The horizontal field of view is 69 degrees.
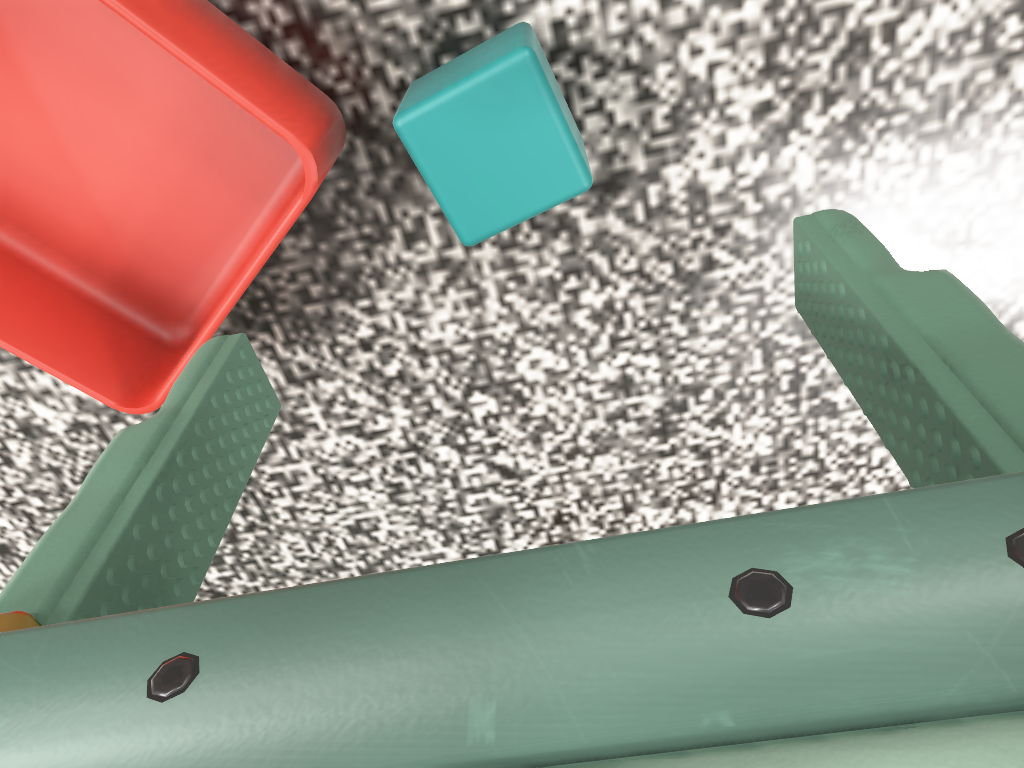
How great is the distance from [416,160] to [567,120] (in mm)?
40

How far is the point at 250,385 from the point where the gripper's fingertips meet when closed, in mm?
56

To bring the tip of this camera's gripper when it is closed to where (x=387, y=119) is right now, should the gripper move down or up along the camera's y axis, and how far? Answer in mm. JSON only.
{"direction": "up", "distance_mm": 66}

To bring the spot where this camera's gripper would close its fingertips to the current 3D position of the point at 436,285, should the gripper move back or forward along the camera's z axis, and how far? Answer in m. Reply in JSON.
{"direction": "forward", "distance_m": 0.102}

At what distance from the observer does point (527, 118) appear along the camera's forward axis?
0.603ft

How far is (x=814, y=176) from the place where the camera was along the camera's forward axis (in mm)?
232

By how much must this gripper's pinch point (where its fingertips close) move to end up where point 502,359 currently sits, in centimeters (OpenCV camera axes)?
(-0.4, 0.4, 11.9)

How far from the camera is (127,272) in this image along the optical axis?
24.8cm

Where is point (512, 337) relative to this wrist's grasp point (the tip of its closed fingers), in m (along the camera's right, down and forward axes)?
(-0.001, -0.003, 0.114)

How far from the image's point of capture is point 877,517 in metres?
0.061

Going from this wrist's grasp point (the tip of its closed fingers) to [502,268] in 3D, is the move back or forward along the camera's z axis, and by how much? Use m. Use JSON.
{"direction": "forward", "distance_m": 0.099}

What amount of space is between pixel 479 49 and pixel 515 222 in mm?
49

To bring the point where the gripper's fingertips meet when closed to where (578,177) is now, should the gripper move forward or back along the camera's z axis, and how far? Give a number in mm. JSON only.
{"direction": "forward", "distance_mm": 40}

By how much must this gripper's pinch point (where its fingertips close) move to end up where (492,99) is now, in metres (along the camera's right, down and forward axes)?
(-0.006, -0.056, 0.029)

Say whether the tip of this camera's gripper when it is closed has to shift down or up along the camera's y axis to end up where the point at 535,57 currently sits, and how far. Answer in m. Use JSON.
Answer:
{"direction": "up", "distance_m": 0.065}

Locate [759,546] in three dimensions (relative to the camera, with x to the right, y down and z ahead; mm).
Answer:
(21, 14, 62)

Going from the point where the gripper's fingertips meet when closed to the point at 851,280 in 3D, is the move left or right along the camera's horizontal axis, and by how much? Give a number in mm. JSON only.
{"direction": "right", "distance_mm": 53}

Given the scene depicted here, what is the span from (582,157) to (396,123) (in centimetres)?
4.8

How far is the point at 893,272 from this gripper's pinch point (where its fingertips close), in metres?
0.070

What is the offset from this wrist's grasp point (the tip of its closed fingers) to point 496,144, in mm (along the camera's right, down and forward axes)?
(-5, -47, 35)
